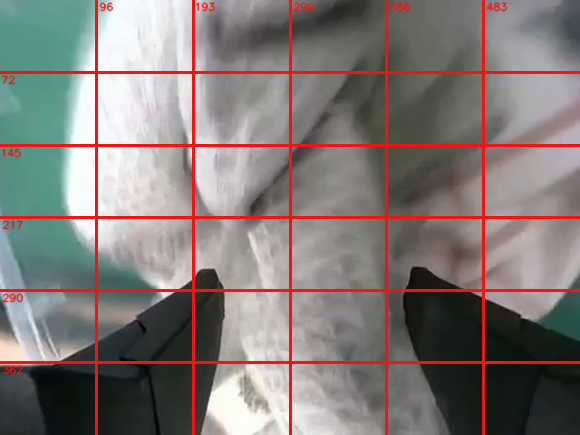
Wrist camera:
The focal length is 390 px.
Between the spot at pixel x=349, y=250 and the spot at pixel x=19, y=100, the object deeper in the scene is the spot at pixel x=19, y=100.
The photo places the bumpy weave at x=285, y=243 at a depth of 10.9cm.
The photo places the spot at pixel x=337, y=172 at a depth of 11.2cm.
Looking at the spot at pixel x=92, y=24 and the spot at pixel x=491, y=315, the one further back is the spot at pixel x=92, y=24.
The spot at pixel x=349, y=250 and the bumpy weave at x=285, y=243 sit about 1.8cm from each other.
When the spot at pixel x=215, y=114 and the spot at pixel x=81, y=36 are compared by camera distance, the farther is the spot at pixel x=81, y=36.
